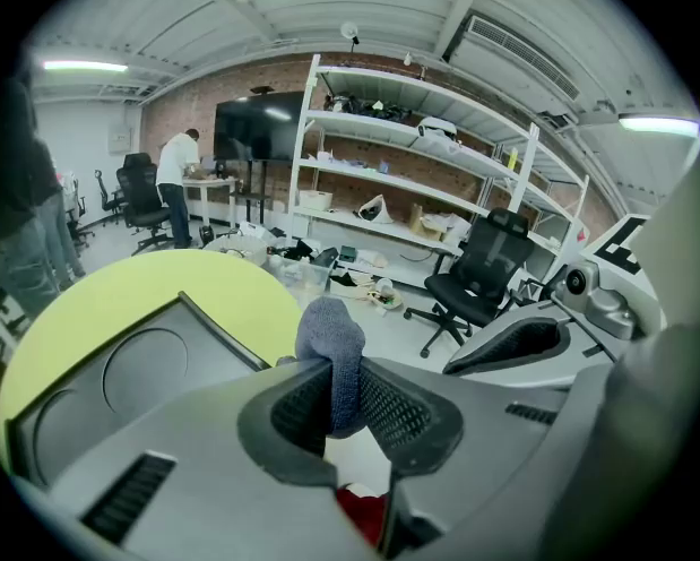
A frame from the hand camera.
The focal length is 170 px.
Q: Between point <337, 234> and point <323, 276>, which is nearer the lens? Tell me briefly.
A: Point <323, 276>.
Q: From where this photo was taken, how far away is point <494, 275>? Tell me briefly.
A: Estimated at 114 cm.
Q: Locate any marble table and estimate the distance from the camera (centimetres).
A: This photo doesn't show any marble table.
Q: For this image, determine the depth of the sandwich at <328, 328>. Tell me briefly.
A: I can't spot any sandwich.
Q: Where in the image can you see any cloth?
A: <329, 339>
